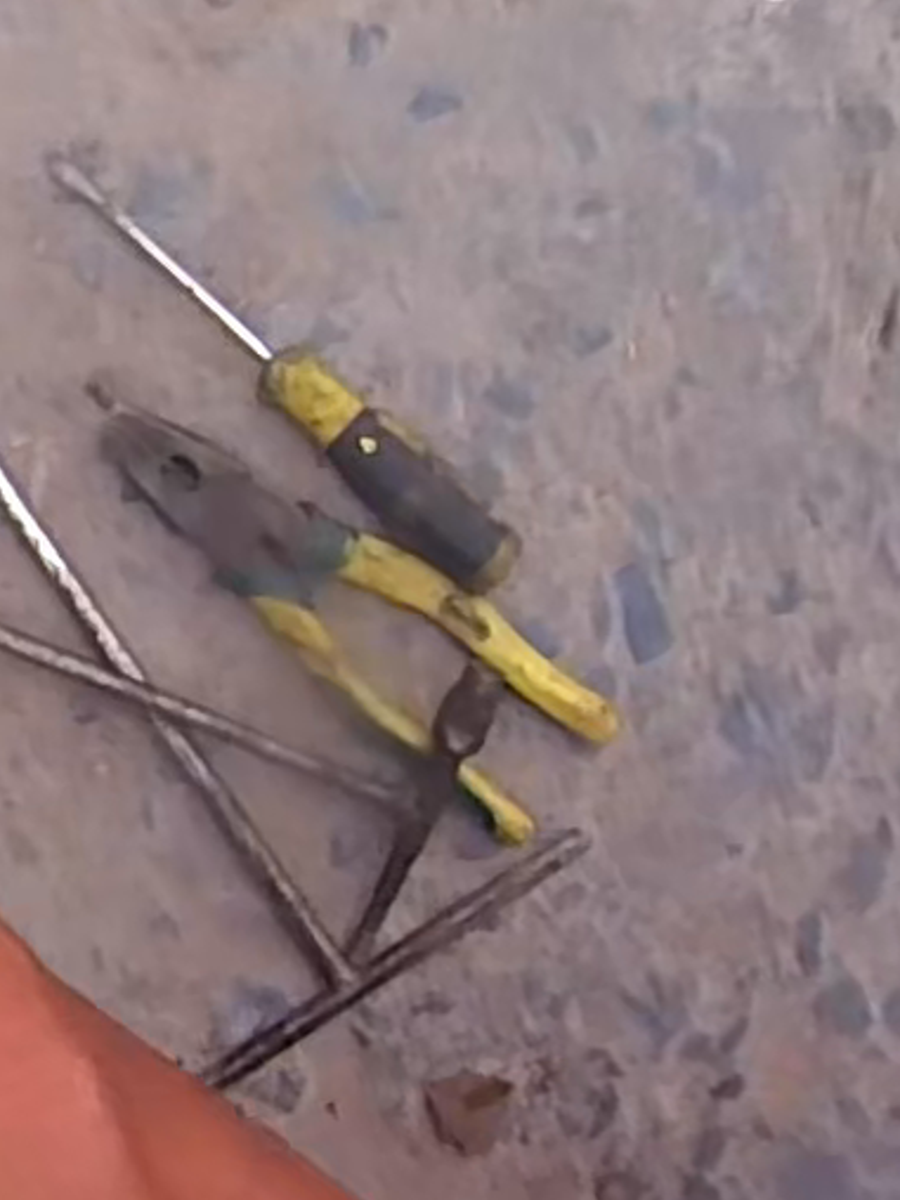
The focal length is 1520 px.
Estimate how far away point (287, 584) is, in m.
0.49
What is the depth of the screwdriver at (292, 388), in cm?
49.2
